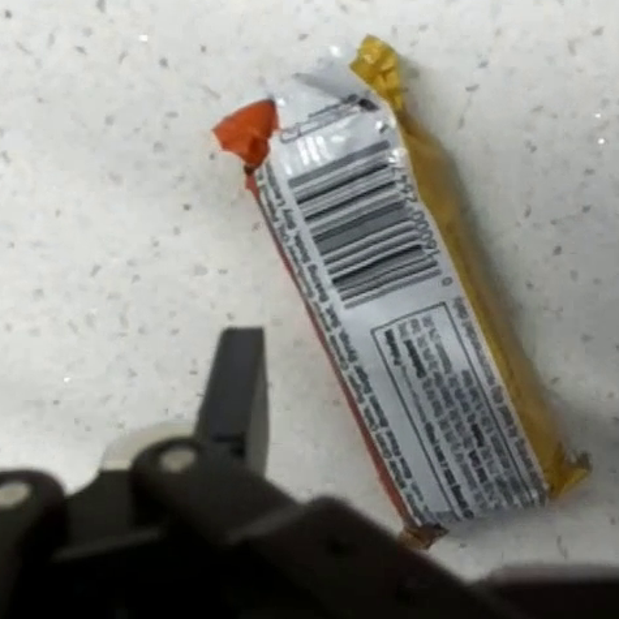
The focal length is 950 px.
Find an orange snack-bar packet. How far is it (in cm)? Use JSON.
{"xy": [343, 162], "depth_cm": 20.2}
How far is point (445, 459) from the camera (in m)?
0.219
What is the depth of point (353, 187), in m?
0.203
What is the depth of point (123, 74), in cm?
23.0
